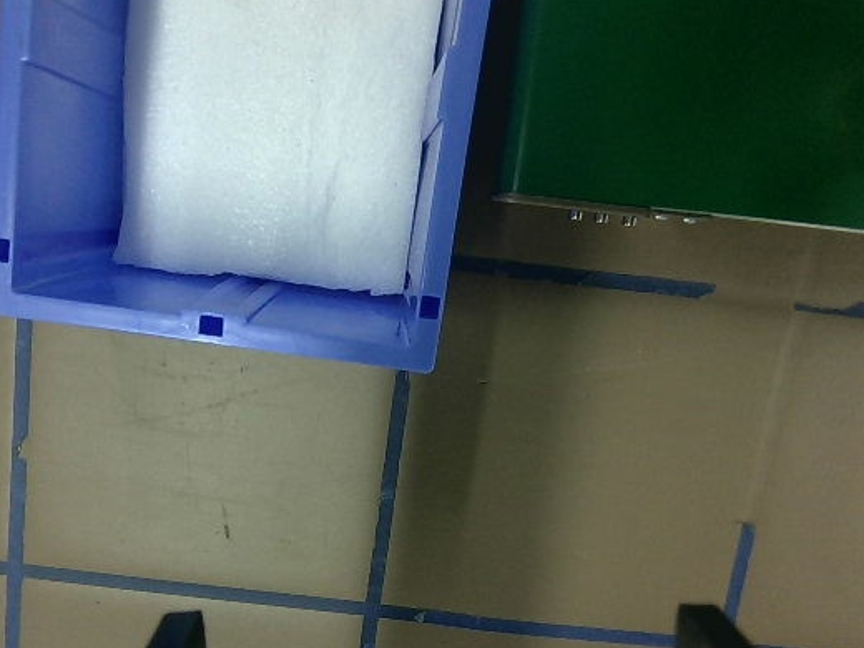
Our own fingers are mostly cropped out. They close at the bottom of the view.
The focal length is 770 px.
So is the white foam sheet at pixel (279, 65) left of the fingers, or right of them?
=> Looks like left.
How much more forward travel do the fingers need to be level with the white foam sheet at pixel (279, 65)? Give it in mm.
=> That'd be 279 mm.
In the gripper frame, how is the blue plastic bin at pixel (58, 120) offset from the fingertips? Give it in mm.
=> Move the gripper 160 mm left, 144 mm up and 213 mm forward.
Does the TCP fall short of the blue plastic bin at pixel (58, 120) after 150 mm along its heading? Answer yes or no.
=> Yes
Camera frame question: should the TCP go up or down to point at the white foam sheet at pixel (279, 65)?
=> Camera frame says up.
